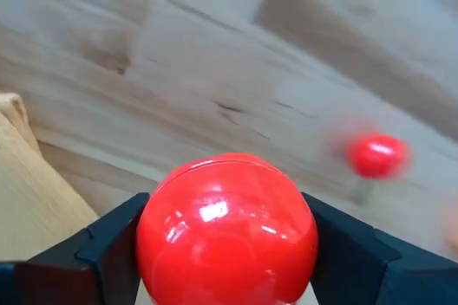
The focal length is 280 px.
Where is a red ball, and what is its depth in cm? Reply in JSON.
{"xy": [228, 238], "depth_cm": 7.3}
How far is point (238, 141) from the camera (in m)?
0.137
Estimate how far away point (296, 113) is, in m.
0.133
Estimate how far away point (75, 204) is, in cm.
13.9
